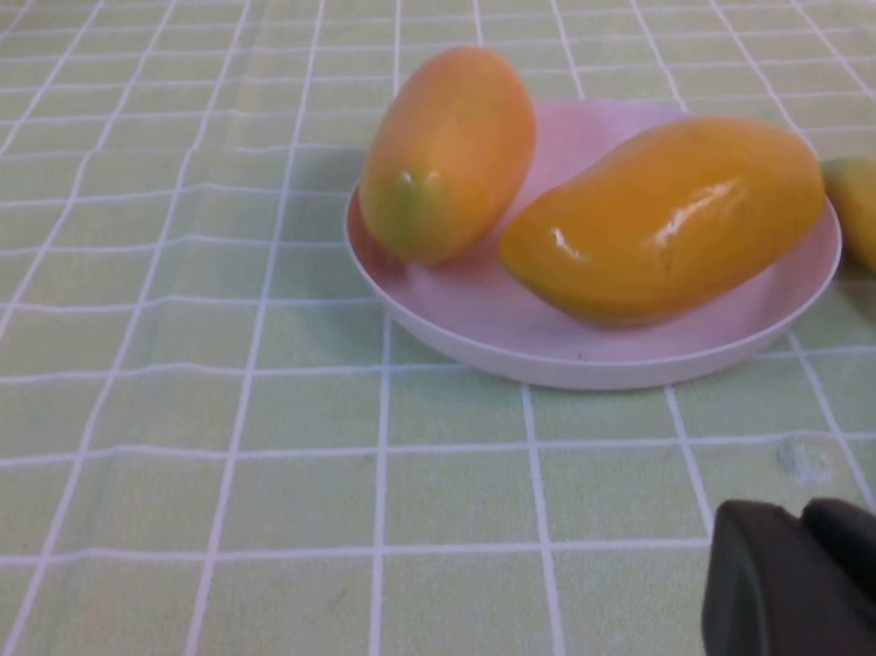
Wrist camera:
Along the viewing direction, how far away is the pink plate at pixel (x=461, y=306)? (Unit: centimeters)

I'd say 34.3 centimeters.

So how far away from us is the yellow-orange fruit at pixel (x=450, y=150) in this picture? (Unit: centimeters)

Depth: 32.0 centimeters.

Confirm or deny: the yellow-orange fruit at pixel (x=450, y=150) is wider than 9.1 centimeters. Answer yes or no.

no

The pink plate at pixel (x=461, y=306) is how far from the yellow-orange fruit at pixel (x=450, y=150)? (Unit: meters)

0.058 meters or so.

